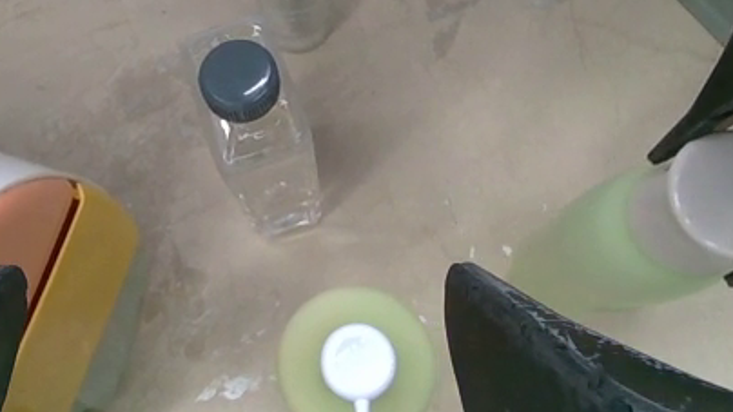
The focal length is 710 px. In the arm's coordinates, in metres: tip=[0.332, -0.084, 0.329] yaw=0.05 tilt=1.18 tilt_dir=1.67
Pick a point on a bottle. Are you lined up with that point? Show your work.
Bottle: at (256, 129)
Where the gripper would land if lowered straight down: (299, 355)
Gap right in the image ≈ -0.014 m
Gap up in the image ≈ 0.096 m
Image right, in the arm's axes = (cos(yaw), sin(yaw)) = (cos(0.05), sin(0.05)) = (0.999, 0.050)
Image up, in the arm's axes = (-sin(yaw), cos(yaw)) = (-0.050, 0.999)
Move = gap right × image right + gap up × image up = -0.014 × (0.999, 0.050) + 0.096 × (-0.050, 0.999) = (-0.019, 0.095) m
Target = tip + move = (0.332, -0.084) + (-0.019, 0.095) = (0.313, 0.011) m
Distance to move = √((-0.019)² + 0.095²) = 0.097 m
Lined up (within 0.02 m)? 0.097 ≥ 0.02, so no
